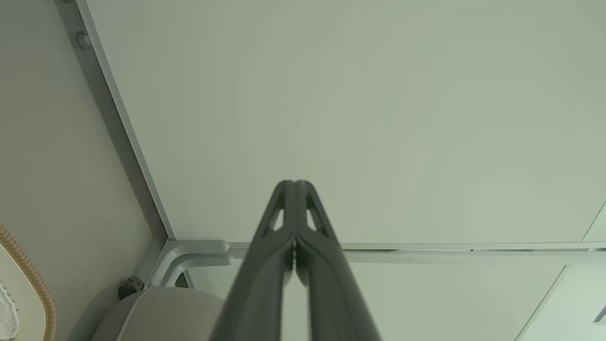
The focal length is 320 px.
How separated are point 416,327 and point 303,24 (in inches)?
40.14

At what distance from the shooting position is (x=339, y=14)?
0.632 meters

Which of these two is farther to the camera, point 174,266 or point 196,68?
point 174,266

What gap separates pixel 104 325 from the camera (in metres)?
0.702

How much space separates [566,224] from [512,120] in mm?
373

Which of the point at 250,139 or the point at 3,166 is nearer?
the point at 3,166

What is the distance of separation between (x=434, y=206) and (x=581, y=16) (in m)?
0.481

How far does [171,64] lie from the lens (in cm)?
68.0

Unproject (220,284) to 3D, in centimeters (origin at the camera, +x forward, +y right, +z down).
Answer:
(98.9, -26.9, 37.2)

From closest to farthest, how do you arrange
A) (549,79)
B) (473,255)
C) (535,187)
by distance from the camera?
(549,79), (535,187), (473,255)

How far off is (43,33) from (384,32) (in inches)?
27.73

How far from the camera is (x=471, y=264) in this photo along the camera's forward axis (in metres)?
0.916

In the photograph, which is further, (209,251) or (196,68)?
(209,251)

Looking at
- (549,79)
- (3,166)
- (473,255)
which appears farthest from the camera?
(473,255)

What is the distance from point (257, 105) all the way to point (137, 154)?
13.46 inches

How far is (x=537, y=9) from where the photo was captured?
60.4cm

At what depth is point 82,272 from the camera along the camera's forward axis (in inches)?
26.29

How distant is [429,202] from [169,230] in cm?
74.1

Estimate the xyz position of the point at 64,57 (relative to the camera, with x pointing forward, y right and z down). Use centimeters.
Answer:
(68.8, -54.0, -25.8)

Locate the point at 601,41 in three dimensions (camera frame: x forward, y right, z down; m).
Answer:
(0.622, 0.578, -0.251)

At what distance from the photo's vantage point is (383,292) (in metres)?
0.993

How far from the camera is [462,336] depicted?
108.0cm

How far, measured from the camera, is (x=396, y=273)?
3.106 ft
